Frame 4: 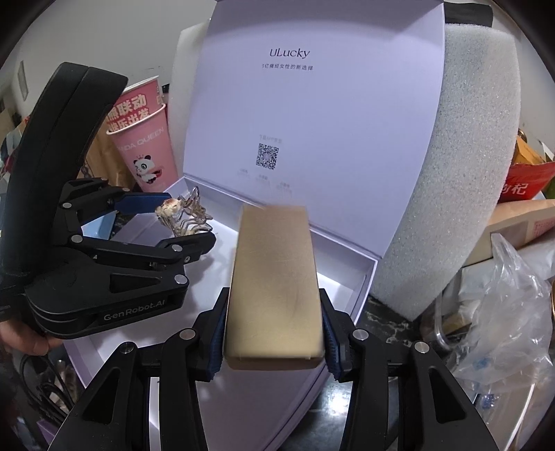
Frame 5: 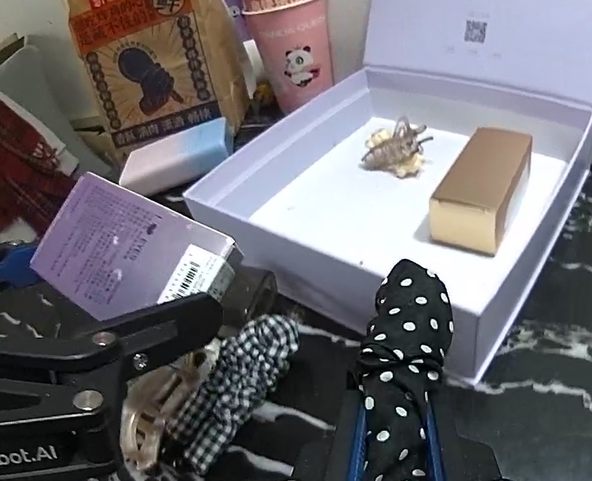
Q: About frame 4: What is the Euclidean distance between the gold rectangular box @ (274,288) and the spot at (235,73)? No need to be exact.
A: 0.18 m.
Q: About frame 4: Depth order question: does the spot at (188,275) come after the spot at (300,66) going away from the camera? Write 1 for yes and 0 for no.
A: 1
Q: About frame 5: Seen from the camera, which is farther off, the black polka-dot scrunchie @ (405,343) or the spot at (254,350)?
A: The spot at (254,350).
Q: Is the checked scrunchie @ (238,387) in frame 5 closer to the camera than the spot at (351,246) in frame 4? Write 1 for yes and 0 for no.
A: 0
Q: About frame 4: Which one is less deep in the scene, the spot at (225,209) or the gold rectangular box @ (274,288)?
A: The gold rectangular box @ (274,288).
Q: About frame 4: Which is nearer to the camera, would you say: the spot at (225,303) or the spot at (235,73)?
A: The spot at (225,303).
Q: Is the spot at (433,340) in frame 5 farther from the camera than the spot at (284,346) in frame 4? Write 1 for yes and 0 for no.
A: 1
